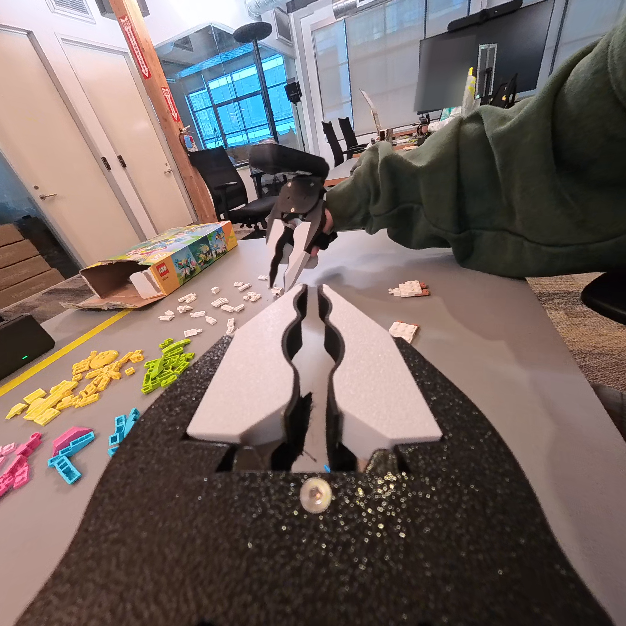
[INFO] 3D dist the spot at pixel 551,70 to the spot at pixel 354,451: 710.8 cm
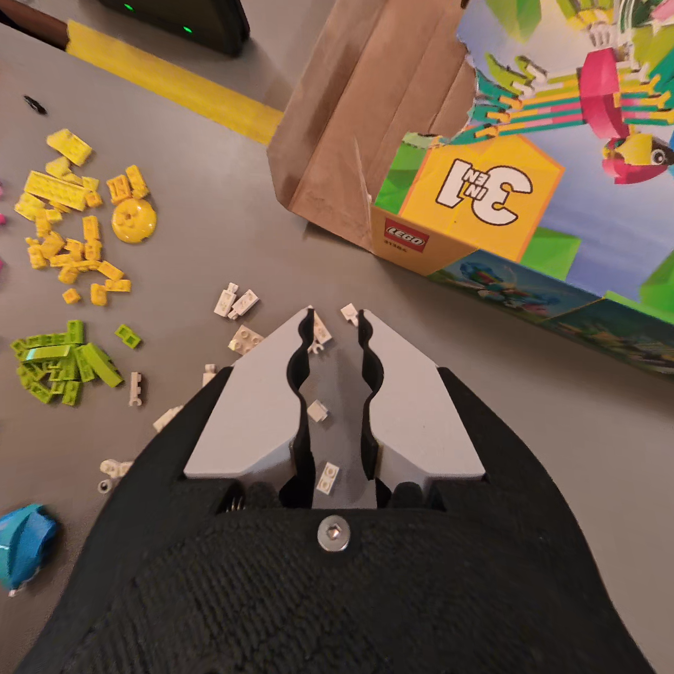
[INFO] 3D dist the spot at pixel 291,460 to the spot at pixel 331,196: 15.4 cm
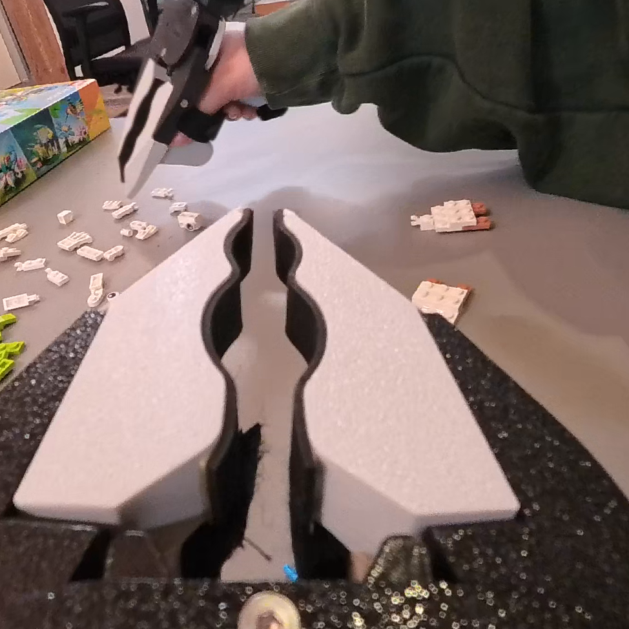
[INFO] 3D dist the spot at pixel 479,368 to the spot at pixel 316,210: 30.7 cm
